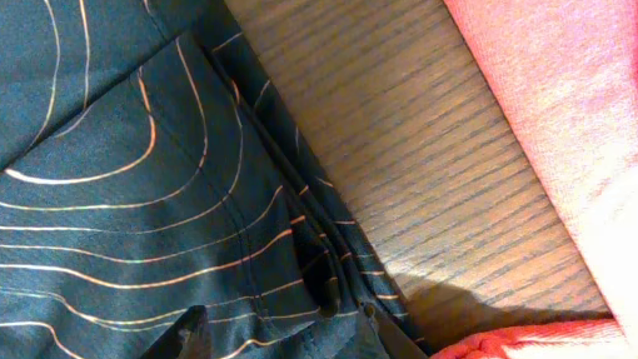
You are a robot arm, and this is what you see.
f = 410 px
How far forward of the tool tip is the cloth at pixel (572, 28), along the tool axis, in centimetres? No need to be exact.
4 centimetres.
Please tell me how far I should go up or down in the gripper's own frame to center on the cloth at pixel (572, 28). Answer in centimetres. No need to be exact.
Up: 7 centimetres.
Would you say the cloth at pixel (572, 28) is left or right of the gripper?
Right.
